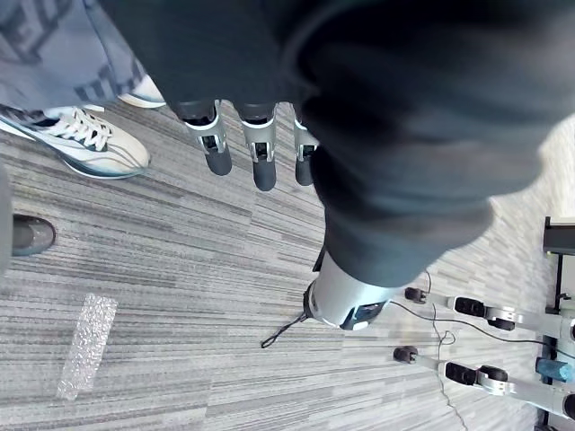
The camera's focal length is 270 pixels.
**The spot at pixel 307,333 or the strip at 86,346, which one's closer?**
the strip at 86,346

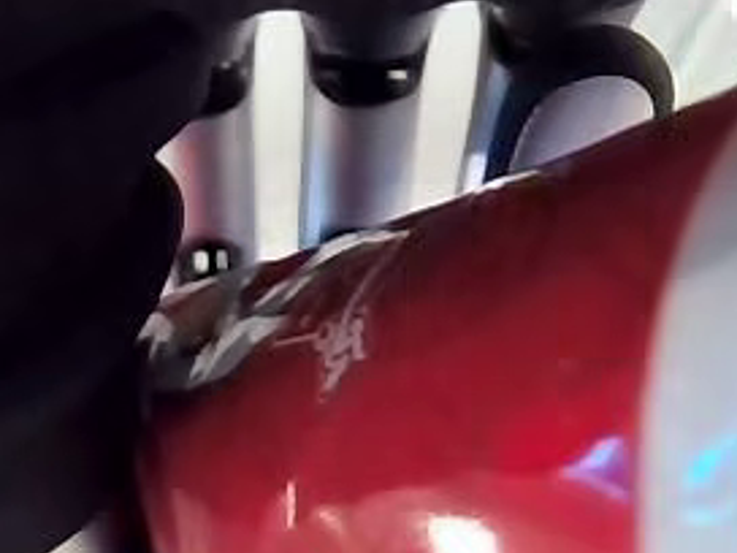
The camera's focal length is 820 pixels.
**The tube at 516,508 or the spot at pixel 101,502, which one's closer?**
the tube at 516,508

